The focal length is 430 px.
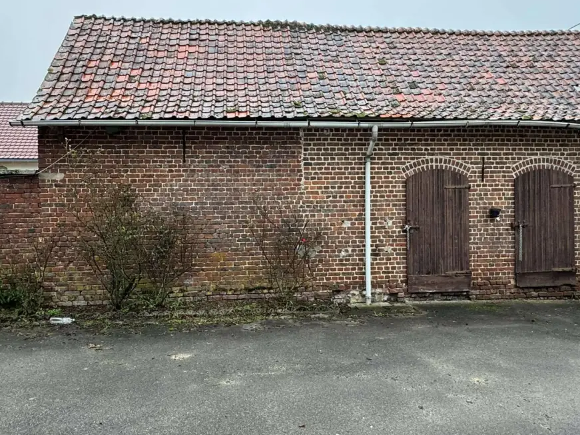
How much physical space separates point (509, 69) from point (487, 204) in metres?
2.92

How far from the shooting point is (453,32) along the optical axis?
9.33 meters

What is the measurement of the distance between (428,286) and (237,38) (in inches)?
231

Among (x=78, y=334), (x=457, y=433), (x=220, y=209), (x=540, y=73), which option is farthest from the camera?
(x=540, y=73)

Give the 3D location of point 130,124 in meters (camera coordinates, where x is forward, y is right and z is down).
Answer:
(6.00, -2.27, -1.32)

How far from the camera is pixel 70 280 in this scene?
20.4 feet

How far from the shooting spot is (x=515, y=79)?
25.7 feet

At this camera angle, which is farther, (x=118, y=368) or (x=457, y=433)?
(x=118, y=368)

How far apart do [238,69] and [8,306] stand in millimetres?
5146

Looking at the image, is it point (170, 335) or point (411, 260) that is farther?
point (411, 260)

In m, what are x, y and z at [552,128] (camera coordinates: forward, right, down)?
(7.08, 4.27, -1.46)

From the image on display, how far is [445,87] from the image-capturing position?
742cm

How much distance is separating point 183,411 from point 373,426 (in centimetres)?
151

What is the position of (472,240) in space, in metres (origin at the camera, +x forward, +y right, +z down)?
(7.07, 2.96, 0.36)

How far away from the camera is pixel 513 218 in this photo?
713 centimetres

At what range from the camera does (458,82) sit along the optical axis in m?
7.61

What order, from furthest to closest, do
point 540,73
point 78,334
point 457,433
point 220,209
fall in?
point 540,73 → point 220,209 → point 78,334 → point 457,433

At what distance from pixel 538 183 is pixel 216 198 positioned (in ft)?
17.2

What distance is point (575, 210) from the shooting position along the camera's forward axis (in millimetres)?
7242

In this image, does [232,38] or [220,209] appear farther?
[232,38]

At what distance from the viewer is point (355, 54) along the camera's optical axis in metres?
8.24

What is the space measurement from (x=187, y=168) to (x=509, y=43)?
7.32 metres

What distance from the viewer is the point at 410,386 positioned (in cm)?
403
